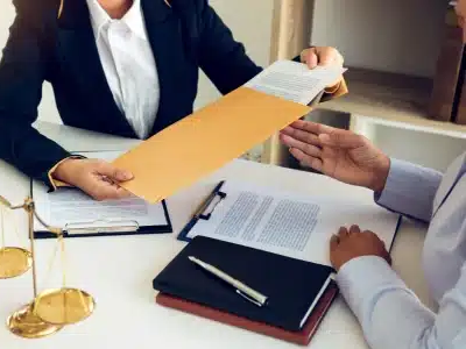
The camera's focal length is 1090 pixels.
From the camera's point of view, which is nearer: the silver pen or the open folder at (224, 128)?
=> The silver pen
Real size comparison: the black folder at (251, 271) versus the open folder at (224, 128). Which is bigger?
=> The open folder
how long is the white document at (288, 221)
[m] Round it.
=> Approximately 0.3 metres
